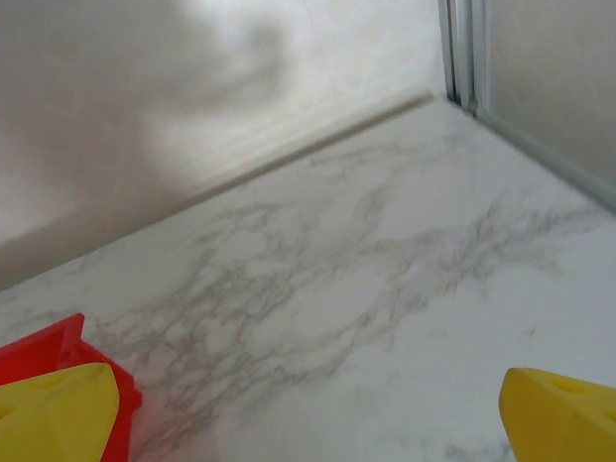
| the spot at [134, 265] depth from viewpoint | 41.4 centimeters. |
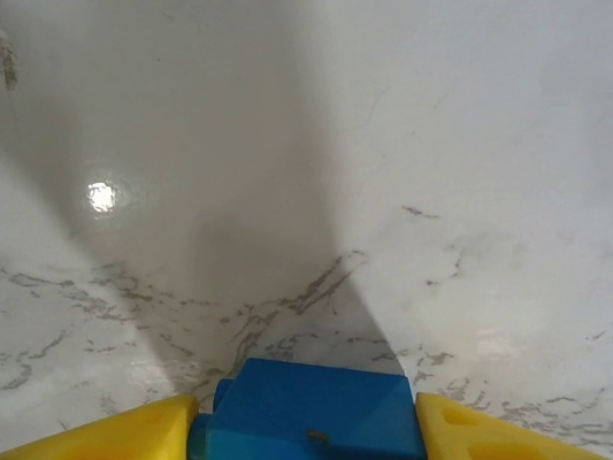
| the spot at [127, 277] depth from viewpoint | 10.9 centimeters. |
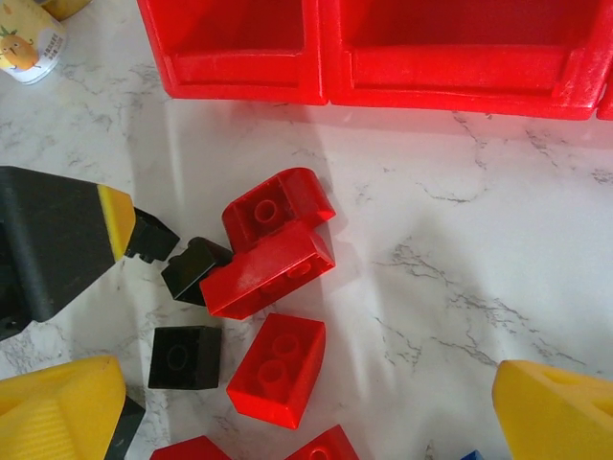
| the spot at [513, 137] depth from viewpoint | 19.0 centimeters. |
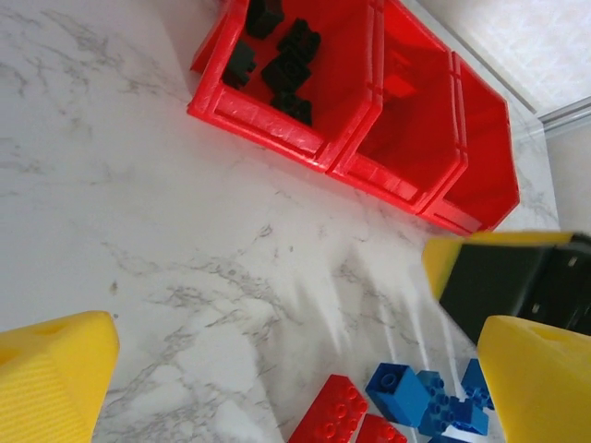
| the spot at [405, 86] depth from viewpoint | 40.4 centimeters. |
